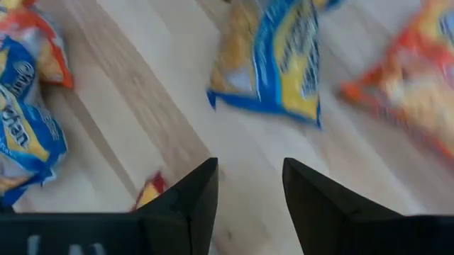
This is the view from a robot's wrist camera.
gripper-frame up/down to the blue Maruchan noodle packet at (265, 69):
Up 3.4 cm.
the blue Maruchan noodle packet at (265, 69) left/right of gripper:
Right.
Camera frame vertical offset sign from the tool axis for the orange packet at (404, 91):
Up.
